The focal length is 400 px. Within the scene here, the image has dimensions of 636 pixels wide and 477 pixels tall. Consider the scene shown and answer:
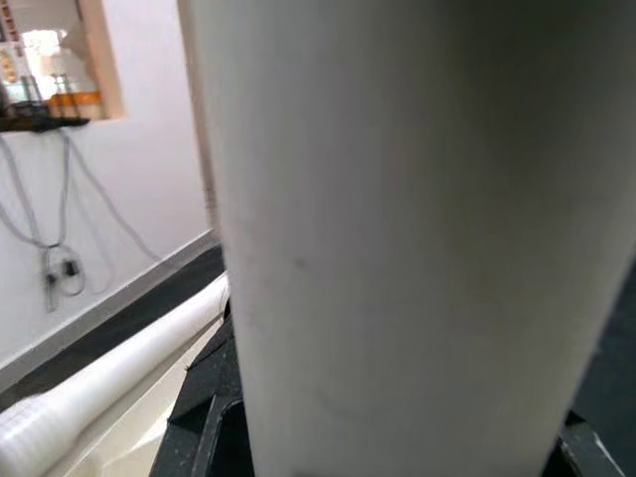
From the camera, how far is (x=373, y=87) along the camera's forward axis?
41mm

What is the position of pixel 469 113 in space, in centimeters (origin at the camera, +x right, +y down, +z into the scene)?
(1.5, -1.2, 4.0)

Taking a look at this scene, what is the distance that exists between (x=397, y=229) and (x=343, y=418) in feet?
0.10

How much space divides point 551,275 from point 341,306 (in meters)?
0.03

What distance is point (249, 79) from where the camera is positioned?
45 mm

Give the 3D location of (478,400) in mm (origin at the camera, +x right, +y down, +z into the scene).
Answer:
(21, 22, 52)

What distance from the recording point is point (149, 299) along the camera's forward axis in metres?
0.54

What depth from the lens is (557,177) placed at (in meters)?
0.04

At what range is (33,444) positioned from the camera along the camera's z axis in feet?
0.85

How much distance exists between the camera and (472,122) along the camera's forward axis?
0.04 meters

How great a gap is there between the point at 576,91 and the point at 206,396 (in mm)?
68

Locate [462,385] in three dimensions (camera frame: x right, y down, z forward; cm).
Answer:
(1.8, 1.9, 5.1)

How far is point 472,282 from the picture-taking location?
4.6cm

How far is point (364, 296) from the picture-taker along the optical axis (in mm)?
47

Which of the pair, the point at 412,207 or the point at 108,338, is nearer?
the point at 412,207

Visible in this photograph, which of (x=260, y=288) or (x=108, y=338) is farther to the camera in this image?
(x=108, y=338)

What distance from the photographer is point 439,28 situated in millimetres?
38

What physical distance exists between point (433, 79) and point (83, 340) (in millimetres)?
525
